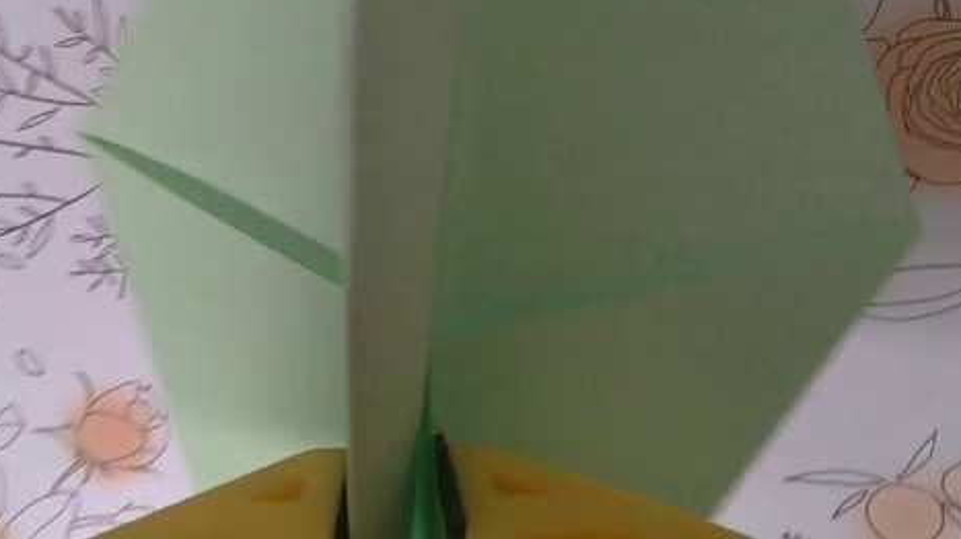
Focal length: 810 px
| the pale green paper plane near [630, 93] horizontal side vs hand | right |
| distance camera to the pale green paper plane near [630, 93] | 5 in |
